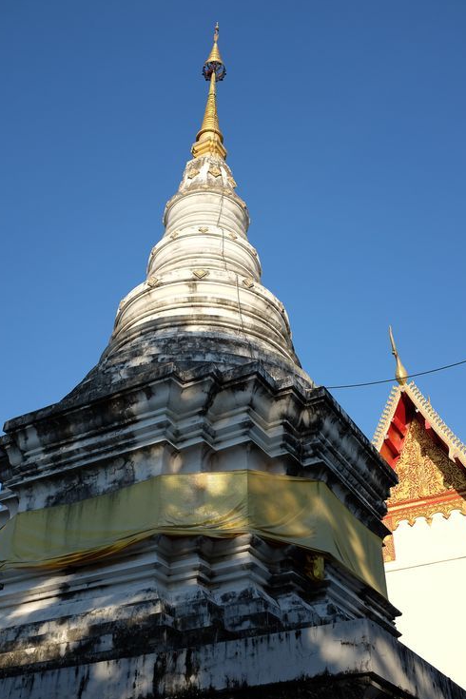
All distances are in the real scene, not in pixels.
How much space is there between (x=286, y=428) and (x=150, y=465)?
1.26m

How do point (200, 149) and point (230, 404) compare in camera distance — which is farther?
point (200, 149)

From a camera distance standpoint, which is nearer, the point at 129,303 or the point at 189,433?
the point at 189,433

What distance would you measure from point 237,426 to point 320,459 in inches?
32.3

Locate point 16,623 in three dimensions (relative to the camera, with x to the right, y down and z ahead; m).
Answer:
(-1.74, 2.21, 6.13)

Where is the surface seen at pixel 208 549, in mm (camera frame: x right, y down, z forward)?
(-191, 1573, 5982)

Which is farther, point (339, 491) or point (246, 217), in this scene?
point (246, 217)

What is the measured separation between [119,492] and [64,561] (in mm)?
706

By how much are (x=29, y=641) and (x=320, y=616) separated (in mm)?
2204

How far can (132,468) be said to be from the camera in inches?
260

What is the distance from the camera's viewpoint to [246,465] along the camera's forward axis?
6487 mm

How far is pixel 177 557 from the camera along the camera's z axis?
19.5ft

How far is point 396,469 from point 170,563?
10404 mm

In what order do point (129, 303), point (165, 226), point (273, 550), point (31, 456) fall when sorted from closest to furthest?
point (273, 550) < point (31, 456) < point (129, 303) < point (165, 226)

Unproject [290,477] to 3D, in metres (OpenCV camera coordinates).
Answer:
(0.48, 1.08, 6.39)

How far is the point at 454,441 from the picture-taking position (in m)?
14.9

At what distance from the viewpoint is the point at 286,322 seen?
1009cm

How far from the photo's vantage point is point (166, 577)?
5846mm

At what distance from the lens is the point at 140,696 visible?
4296 mm

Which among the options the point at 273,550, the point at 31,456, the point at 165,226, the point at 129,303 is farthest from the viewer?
the point at 165,226

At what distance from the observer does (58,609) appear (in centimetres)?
599

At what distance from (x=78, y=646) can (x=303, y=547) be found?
1.84 m

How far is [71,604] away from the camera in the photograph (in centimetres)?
600
